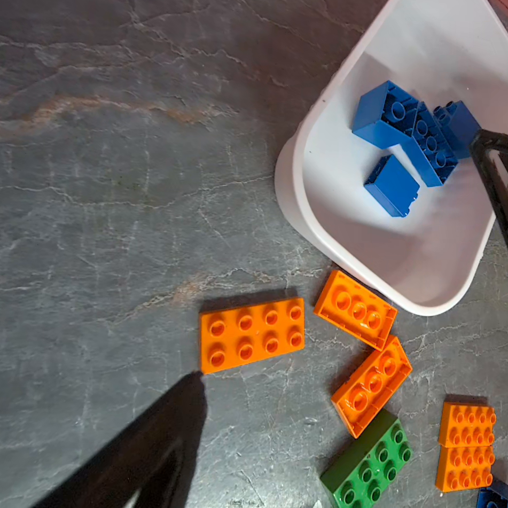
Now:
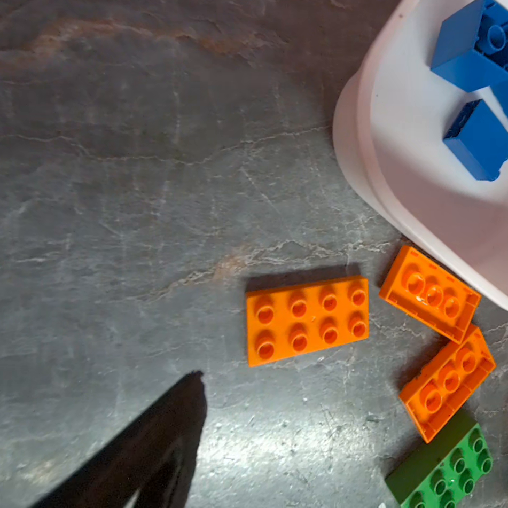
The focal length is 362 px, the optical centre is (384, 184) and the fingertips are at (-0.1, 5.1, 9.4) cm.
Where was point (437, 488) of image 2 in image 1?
[364, 476]
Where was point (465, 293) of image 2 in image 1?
[385, 309]
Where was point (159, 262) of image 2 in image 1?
[127, 288]
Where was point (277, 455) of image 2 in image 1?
[225, 457]
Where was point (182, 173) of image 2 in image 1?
[149, 215]
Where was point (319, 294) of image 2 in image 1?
[262, 310]
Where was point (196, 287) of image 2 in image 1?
[158, 309]
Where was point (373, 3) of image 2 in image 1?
[306, 82]
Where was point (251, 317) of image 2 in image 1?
[205, 331]
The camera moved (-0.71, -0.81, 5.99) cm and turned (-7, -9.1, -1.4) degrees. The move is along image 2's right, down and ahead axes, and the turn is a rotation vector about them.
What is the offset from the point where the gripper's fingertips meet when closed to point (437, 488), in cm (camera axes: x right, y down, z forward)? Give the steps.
Match in image 1: (364, 476)
Lens distortion: small
Without the rotation = (364, 476) rotated by (7, 9.1, 1.4) degrees = (415, 410)
Parallax in y = 410 - 488 = -78 px
Pixels from centre = 410 - 184 = 226 px
Depth = (focal length * move down - pixels from centre * move ahead) / parallax = (362 * (-0.81) - 226 * 5.99) / (-78) = (-293.22 - 1353.74) / (-78) = -1646.96 / (-78) = 21.1 cm
Right of the camera ≈ 3.1 cm
Down from the camera ≈ 16.6 cm
From the fingertips = (right, down, depth) - fingertips = (3.1, 16.6, 21.1) - (-0.1, 5.1, 9.4) = (3.2, 11.5, 11.7) cm
Between the fingers? no
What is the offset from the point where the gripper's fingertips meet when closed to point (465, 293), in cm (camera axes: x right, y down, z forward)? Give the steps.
Match in image 1: (385, 309)
Lens distortion: small, but non-square pixels can throw off triangulation
Depth by eye ≈ 23.4 cm
Right of the camera ≈ 5.3 cm
Down from the camera ≈ 6.6 cm
From the fingertips = (right, down, depth) - fingertips = (5.3, 6.6, 23.4) - (-0.1, 5.1, 9.4) = (5.4, 1.5, 14.0) cm
Between the fingers? no
